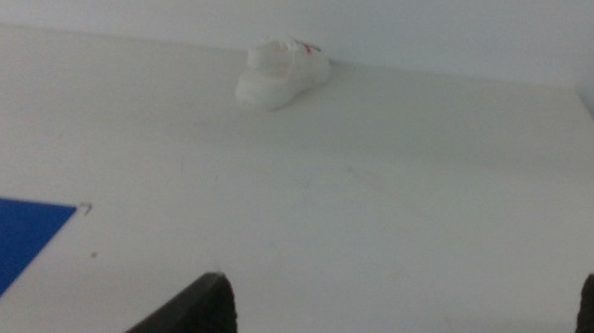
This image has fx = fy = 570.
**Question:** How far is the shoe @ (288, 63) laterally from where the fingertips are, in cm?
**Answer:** left by 9.1

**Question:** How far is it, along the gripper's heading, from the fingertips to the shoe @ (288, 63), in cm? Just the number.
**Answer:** 42.4

